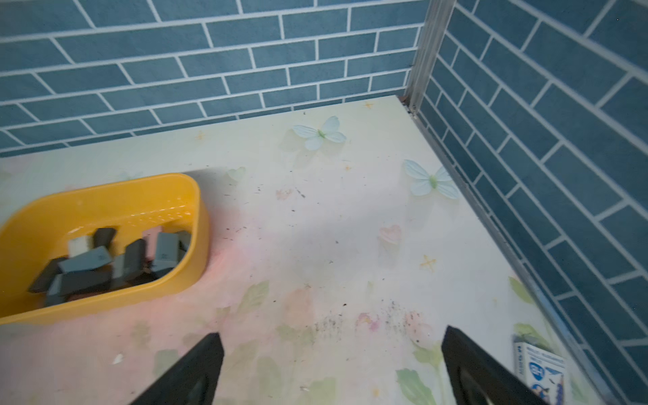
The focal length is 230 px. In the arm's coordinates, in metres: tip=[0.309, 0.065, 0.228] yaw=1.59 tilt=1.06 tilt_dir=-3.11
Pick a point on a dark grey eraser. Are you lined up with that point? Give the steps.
Dark grey eraser: at (95, 258)
Spot straight below the gripper: (330, 362)
Offset right in the image: about -0.326 m
Offset up in the image: about 0.110 m
Image right, in the arm's axes = (cos(yaw), sin(yaw)) = (cos(1.59), sin(1.59)) = (-0.019, 1.000)
Image up, in the arm's axes = (-sin(yaw), cos(yaw)) = (-1.000, -0.019)
Move = offset right * image right + offset up * image up = -0.326 * (-0.019, 1.000) + 0.110 * (-1.000, -0.019) = (-0.104, -0.328) m
New position = tip + move = (0.309, 0.065) + (-0.104, -0.328) = (0.205, -0.263) m
Distance to move = sqrt((-0.104)^2 + (-0.328)^2) = 0.344 m
Lined up (within 0.02 m)? 0.344 >= 0.02, so no
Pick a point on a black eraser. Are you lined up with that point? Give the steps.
Black eraser: at (104, 234)
Spot straight below the gripper: (330, 362)
Offset right in the image: about -0.345 m
Offset up in the image: about 0.152 m
Image right, in the arm's axes = (cos(yaw), sin(yaw)) = (cos(1.59), sin(1.59)) = (-0.019, 1.000)
Image up, in the arm's axes = (-sin(yaw), cos(yaw)) = (-1.000, -0.019)
Move = offset right * image right + offset up * image up = -0.345 * (-0.019, 1.000) + 0.152 * (-1.000, -0.019) = (-0.145, -0.348) m
New position = tip + move = (0.309, 0.065) + (-0.145, -0.348) = (0.164, -0.283) m
Distance to move = sqrt((-0.145)^2 + (-0.348)^2) = 0.377 m
Lined up (within 0.02 m)? 0.377 >= 0.02, so no
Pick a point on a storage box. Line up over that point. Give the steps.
Storage box: at (133, 206)
Spot straight below the gripper: (330, 362)
Offset right in the image: about -0.316 m
Offset up in the image: about 0.194 m
Image right, in the arm's axes = (cos(yaw), sin(yaw)) = (cos(1.59), sin(1.59)) = (-0.019, 1.000)
Image up, in the arm's axes = (-sin(yaw), cos(yaw)) = (-1.000, -0.019)
Move = offset right * image right + offset up * image up = -0.316 * (-0.019, 1.000) + 0.194 * (-1.000, -0.019) = (-0.188, -0.320) m
New position = tip + move = (0.309, 0.065) + (-0.188, -0.320) = (0.121, -0.255) m
Distance to move = sqrt((-0.188)^2 + (-0.320)^2) = 0.371 m
Already lined up (within 0.02 m)? 0.371 >= 0.02, so no
